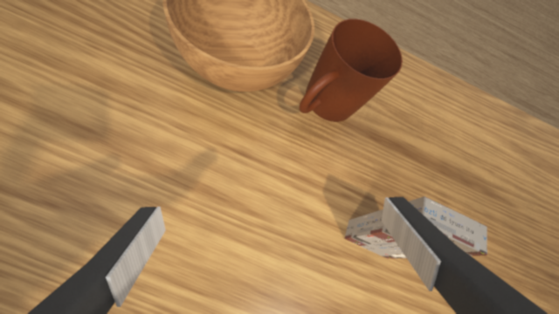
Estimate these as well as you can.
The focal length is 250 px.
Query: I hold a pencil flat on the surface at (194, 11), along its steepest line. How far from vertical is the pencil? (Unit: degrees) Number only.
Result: 26
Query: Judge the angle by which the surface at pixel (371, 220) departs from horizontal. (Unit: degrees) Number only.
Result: 90
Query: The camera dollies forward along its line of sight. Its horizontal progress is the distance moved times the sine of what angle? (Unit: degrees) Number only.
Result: 27
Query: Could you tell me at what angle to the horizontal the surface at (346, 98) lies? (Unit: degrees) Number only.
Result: 87
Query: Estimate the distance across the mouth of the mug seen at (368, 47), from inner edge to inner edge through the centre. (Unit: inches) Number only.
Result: 3.3
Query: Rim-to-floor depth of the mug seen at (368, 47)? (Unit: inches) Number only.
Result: 3.6
